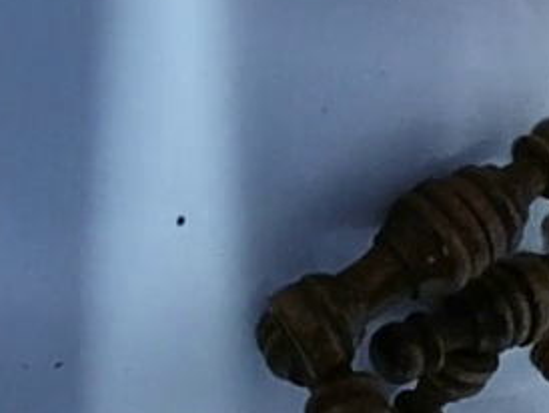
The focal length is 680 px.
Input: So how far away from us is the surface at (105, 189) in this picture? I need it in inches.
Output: 3.6
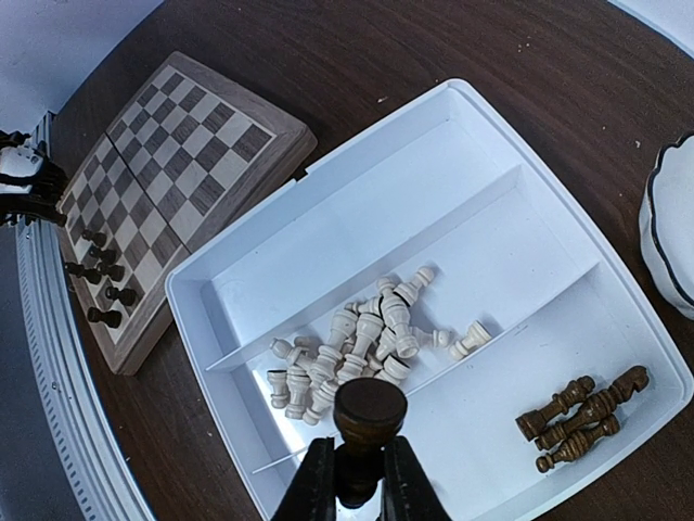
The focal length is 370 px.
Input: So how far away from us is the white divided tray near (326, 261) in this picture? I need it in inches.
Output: 10.7
